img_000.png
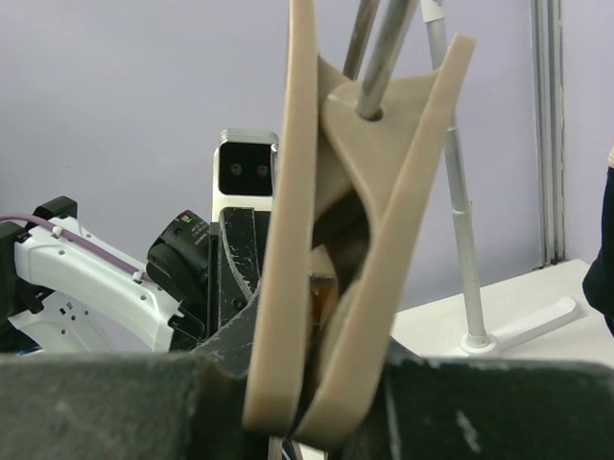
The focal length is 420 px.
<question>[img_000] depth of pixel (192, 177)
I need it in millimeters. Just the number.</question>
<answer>742</answer>
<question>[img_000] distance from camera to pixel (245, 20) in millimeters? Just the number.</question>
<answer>656</answer>
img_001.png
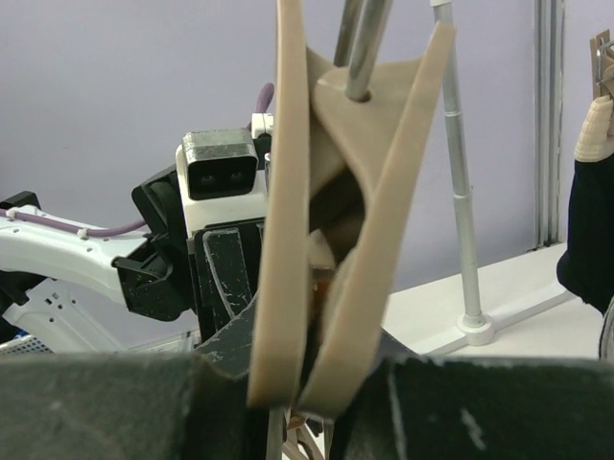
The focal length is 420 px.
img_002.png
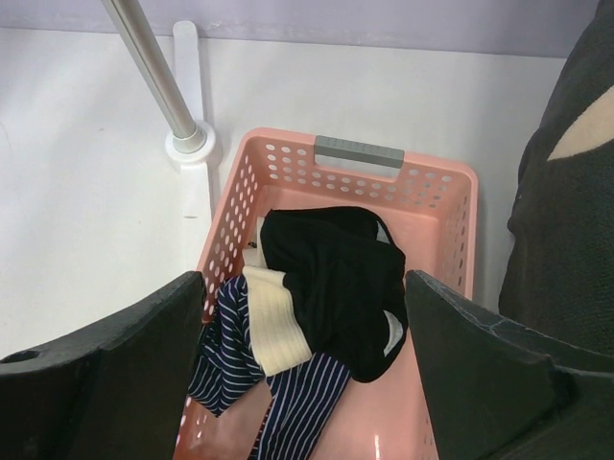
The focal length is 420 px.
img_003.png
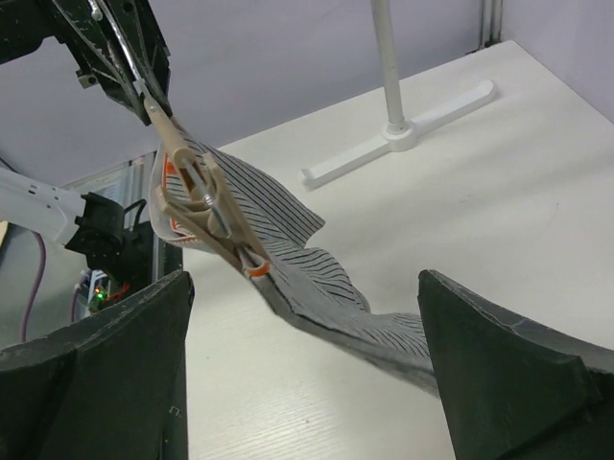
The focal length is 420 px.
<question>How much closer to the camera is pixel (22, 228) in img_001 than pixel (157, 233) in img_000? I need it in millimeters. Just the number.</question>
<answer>346</answer>
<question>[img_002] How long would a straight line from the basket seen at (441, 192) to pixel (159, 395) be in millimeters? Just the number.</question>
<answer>334</answer>
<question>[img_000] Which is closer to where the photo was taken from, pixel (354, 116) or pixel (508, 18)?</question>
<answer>pixel (354, 116)</answer>
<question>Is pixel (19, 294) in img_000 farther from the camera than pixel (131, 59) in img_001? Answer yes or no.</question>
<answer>No.</answer>
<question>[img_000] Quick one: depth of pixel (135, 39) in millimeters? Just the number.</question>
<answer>651</answer>
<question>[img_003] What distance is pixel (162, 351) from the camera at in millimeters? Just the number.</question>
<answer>117</answer>
